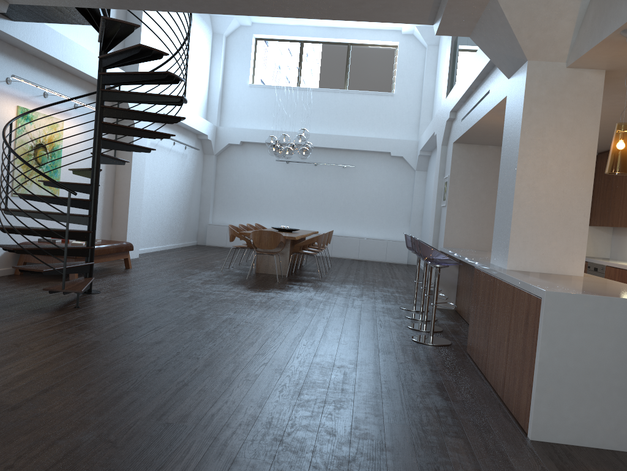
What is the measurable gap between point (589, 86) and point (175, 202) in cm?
1066

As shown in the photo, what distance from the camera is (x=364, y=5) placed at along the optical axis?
467 cm

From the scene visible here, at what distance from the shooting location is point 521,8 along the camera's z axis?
13.3ft

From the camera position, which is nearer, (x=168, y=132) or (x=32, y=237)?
(x=32, y=237)

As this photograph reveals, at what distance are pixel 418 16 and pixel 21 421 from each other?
4275 millimetres

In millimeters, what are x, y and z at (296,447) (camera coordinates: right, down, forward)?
(-88, 1069, 2743)

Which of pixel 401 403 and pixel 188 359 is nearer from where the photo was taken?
pixel 401 403

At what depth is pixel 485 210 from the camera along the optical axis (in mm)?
8803

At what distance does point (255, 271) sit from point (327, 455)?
755cm

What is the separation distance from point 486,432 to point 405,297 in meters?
5.23

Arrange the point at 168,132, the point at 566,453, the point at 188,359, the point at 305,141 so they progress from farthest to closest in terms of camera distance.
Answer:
the point at 168,132 > the point at 305,141 > the point at 188,359 > the point at 566,453

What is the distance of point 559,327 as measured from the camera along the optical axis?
306cm

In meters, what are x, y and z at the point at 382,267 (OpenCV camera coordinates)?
(1.70, 0.77, 13.30)

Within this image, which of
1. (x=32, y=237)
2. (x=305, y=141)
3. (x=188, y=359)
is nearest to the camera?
(x=188, y=359)

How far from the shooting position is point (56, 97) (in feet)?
26.4

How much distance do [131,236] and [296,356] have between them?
22.4ft

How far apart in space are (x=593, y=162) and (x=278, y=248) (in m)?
6.30

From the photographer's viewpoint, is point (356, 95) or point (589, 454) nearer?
point (589, 454)

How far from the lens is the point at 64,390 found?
128 inches

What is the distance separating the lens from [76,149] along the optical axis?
8714mm

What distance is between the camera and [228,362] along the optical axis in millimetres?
4130

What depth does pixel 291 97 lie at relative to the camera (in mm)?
15260

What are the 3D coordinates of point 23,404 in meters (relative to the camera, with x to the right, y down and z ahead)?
(-1.60, 0.93, 2.99)
